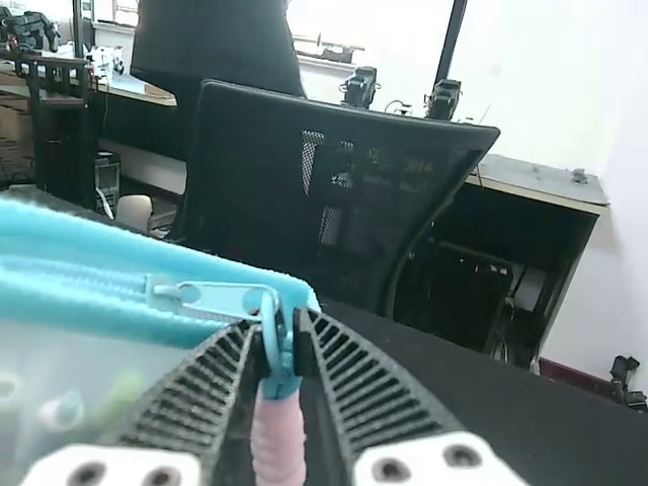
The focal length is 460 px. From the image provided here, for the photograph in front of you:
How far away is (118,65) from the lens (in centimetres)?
248.6

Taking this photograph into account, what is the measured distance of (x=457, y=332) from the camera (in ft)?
4.866

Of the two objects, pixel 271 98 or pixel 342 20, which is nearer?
pixel 271 98

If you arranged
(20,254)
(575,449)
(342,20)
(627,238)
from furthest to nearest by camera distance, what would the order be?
(342,20), (627,238), (575,449), (20,254)

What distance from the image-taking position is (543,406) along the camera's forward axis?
1.214 ft

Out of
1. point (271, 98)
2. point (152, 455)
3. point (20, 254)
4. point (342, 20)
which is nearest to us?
point (152, 455)

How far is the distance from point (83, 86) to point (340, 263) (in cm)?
195.6

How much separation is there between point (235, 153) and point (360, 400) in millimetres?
524

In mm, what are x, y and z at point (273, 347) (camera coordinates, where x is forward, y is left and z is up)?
(126, 12, -30)

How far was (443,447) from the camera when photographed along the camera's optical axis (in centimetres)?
8.2

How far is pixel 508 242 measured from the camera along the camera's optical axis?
1.409 m

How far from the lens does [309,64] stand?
236.2cm

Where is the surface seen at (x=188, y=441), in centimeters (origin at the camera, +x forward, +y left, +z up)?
(8.3, 2.3, -3.7)

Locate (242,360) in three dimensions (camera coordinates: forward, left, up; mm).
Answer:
(106, 17, -29)

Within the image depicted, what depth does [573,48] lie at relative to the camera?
1462 millimetres

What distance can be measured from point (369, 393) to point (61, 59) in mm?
2377

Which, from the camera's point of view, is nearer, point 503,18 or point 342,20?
point 503,18

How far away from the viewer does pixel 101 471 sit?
74 mm

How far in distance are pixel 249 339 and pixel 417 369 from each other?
0.307 meters

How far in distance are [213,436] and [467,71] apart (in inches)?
72.65

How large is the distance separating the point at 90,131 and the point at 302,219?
1.916m

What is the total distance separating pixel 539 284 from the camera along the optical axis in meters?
1.439

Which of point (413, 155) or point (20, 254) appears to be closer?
point (20, 254)
